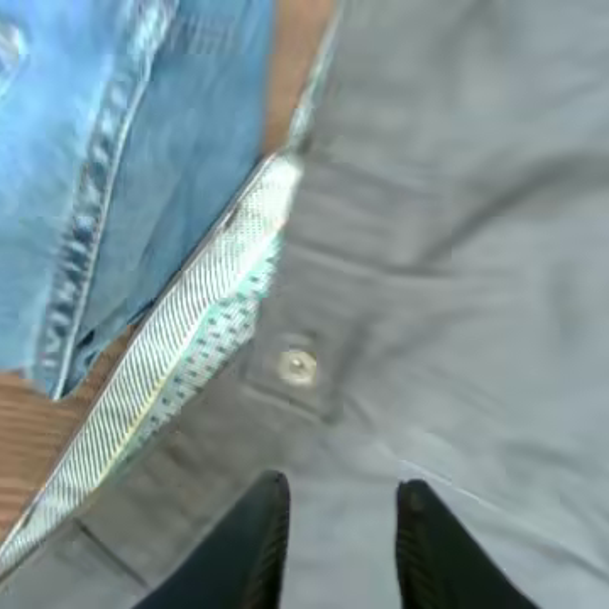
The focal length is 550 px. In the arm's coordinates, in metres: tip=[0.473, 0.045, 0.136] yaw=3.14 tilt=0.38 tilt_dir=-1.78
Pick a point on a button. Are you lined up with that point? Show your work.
Button: pixel (296, 362)
Where the gripper would land: (316, 353)
Offset right in the image ≈ -0.008 m
Offset up in the image ≈ -0.004 m
Image right, in the arm's axes = (cos(yaw), sin(yaw)) = (cos(3.14), sin(3.14)) = (-1.000, 0.002)
Image up, in the arm's axes = (-sin(yaw), cos(yaw)) = (-0.002, -1.000)
Move = offset right · image right + offset up · image up = -0.008 · (-1.000, 0.002) + (-0.004) · (-0.002, -1.000) = (0.008, 0.004) m
Target = tip + move = (0.473, 0.045) + (0.008, 0.004) = (0.481, 0.049) m
Length of the move = √(0.008² + 0.004²) = 0.009 m
Lined up (within 0.02 m)? 0.009 < 0.02, so yes
